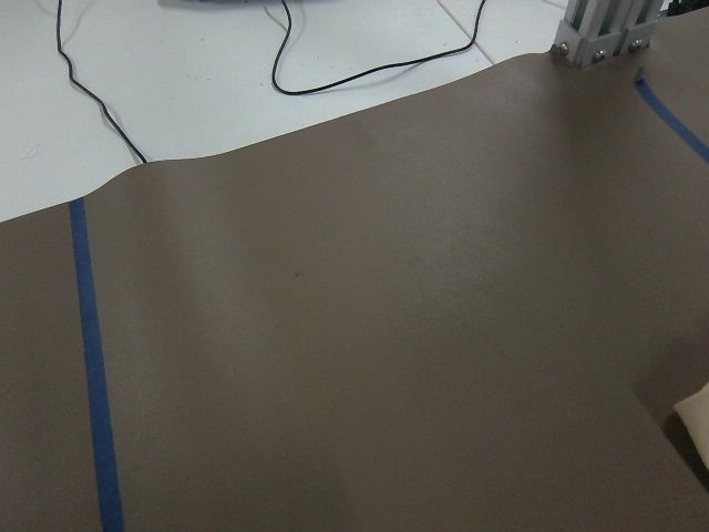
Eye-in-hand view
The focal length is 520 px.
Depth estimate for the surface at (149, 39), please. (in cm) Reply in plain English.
The range from the camera to the surface at (149, 39) is 62.2 cm.
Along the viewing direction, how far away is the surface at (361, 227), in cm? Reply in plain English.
The surface at (361, 227) sits 32.0 cm from the camera.
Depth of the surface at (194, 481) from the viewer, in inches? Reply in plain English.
The range from the camera to the surface at (194, 481) is 9.6 in.
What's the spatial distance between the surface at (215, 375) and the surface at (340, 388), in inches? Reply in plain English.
The vector from the surface at (215, 375) to the surface at (340, 388) has a length of 2.6 in.
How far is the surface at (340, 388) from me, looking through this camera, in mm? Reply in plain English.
In this image, the depth of the surface at (340, 388) is roughly 265 mm.
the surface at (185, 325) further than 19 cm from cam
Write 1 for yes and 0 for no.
1
